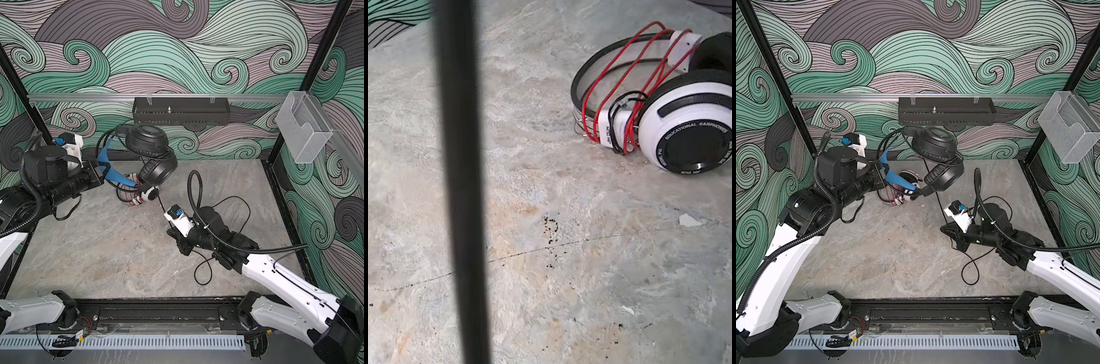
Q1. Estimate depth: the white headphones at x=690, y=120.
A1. 340 millimeters

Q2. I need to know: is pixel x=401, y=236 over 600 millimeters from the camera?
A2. nope

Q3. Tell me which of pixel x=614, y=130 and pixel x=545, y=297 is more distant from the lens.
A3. pixel x=614, y=130

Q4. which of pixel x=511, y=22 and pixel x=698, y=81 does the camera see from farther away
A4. pixel x=511, y=22

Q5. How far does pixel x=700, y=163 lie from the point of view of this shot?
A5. 371 millimeters

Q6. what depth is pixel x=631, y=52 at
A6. 495 millimeters

